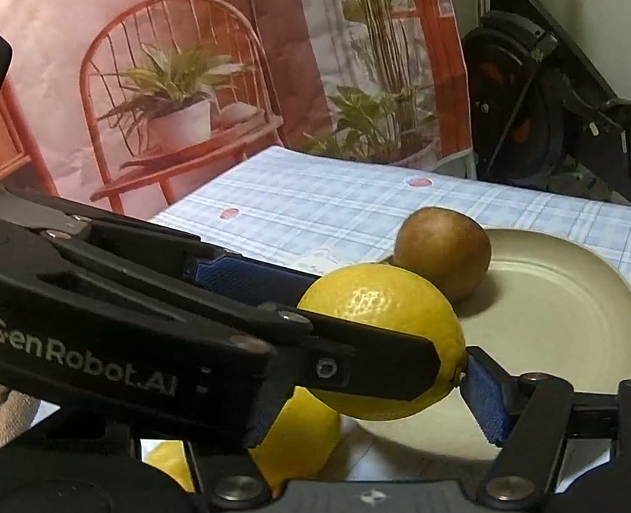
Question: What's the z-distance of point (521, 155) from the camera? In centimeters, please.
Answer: Approximately 111.9 cm.

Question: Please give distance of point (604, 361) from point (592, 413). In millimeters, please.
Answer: 168 mm

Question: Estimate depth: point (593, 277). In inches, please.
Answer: Depth: 10.2 in.

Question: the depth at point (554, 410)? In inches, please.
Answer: It's roughly 3.1 in from the lens.

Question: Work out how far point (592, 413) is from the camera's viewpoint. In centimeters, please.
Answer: Its depth is about 8.1 cm.

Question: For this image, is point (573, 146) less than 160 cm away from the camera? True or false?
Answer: true

